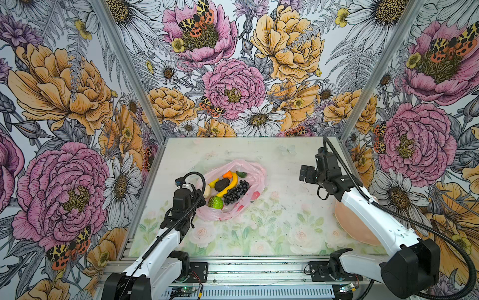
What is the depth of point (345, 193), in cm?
54.5
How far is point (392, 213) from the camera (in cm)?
46.1
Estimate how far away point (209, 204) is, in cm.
89.5
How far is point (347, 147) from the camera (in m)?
1.238
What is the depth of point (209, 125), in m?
1.202
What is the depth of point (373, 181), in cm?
98.9
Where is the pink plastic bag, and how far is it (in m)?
(258, 179), 0.957 m
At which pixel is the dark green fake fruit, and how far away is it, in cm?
(243, 174), 101.1 cm
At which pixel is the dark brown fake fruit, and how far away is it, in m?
(221, 184), 0.965 m
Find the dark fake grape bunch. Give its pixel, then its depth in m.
(232, 195), 0.930 m
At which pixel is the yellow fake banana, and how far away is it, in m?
(235, 178), 1.018 m
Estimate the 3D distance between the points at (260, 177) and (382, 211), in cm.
53.9
